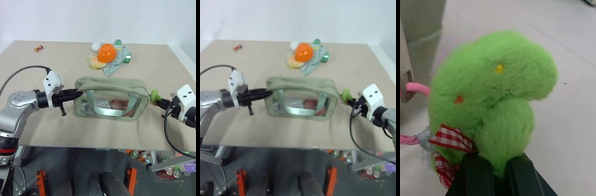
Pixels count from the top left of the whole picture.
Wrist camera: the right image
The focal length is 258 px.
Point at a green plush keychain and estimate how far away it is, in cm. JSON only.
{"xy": [492, 96], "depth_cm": 8.0}
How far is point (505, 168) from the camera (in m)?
0.081
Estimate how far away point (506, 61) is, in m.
0.077
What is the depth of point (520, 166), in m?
0.077
